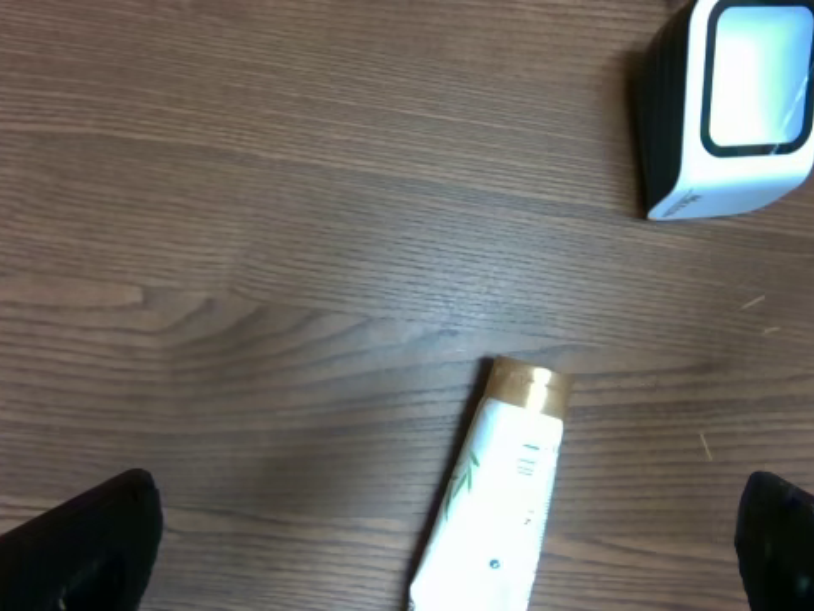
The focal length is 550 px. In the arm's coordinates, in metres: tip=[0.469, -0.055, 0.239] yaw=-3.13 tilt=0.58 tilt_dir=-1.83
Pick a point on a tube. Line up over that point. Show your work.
Tube: at (482, 552)
Going straight down, the gripper lands at: (369, 404)
Gap right in the image ≈ 0.061 m
Gap up in the image ≈ -0.078 m
Image right, in the arm's axes = (cos(yaw), sin(yaw)) = (cos(-3.13), sin(-3.13)) = (-1.000, -0.012)
Image up, in the arm's axes = (-sin(yaw), cos(yaw)) = (0.012, -1.000)
Move = gap right · image right + gap up · image up = 0.061 · (-1.000, -0.012) + (-0.078) · (0.012, -1.000) = (-0.062, 0.077) m
Goal = tip + move = (0.469, -0.055) + (-0.062, 0.077) = (0.407, 0.022) m
Length of the move = √((-0.062)² + 0.077²) = 0.099 m
Lined up before the move (within 0.02 m)? 0.099 ≥ 0.02, so no
